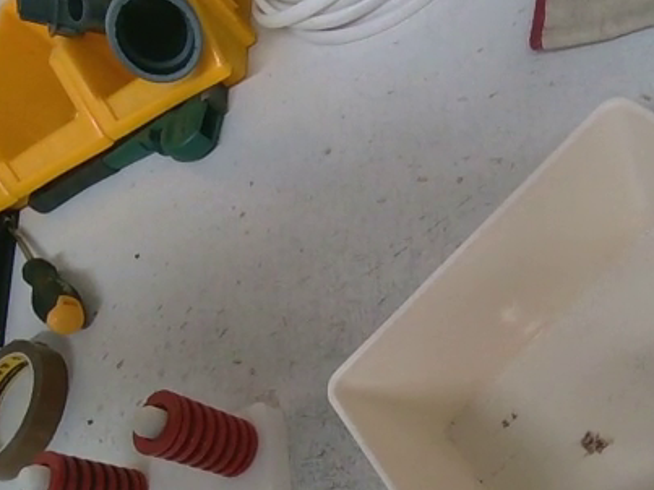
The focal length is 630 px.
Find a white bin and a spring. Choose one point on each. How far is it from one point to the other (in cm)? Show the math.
White bin: pixel (649, 312), depth ≈ 25.1 cm
Spring: pixel (184, 432), depth ≈ 27.4 cm
Offset across the image ≈ 20.1 cm
Depth offset = 27.4 - 25.1 = 2.3 cm
Straight-line distance = sqrt(offset across the image^2 + depth offset^2) = sqrt(20.1^2 + 2.3^2) = 20.2 cm
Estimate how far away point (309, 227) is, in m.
0.370
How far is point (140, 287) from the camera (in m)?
0.435
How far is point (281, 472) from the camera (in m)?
0.308
